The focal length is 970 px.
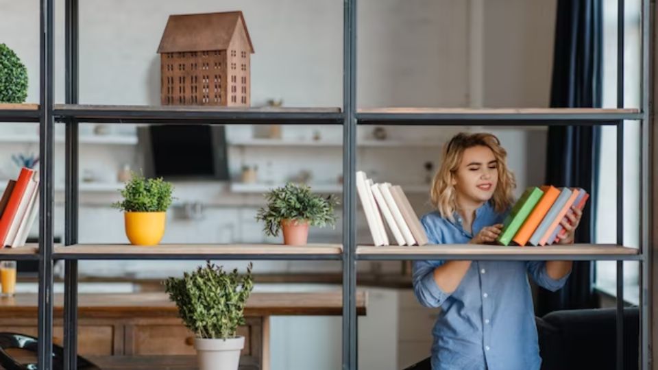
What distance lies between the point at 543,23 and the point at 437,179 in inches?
165

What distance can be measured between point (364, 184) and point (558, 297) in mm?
3185

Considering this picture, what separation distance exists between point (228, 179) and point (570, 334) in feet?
12.9

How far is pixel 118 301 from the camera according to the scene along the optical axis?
484 centimetres

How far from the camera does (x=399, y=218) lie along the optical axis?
9.89 feet

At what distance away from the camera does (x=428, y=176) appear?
7.38 metres

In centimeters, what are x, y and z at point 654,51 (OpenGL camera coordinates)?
(101, 41, -301)

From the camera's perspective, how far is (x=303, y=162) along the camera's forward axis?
24.3 feet

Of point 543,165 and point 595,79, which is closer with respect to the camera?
point 595,79

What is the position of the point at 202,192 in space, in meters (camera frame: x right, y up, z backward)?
(-0.98, -0.06, -7.47)

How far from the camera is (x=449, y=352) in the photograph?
3.08m

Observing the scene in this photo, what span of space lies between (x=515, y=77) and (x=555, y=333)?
3.49m

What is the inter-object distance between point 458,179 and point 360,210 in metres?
4.30

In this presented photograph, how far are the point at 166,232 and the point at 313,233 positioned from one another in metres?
1.13

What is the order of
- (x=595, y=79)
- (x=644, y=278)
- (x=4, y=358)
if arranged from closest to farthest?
1. (x=644, y=278)
2. (x=4, y=358)
3. (x=595, y=79)

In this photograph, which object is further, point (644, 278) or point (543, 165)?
point (543, 165)

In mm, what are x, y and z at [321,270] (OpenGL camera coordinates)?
(-55, -653, -7352)

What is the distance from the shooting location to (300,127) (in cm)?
741

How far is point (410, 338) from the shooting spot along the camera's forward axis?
7.09 metres

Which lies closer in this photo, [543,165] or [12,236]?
[12,236]

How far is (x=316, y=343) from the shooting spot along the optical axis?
5.98m

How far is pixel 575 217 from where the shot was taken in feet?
9.84

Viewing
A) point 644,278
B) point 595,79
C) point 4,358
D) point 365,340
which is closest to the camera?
point 644,278
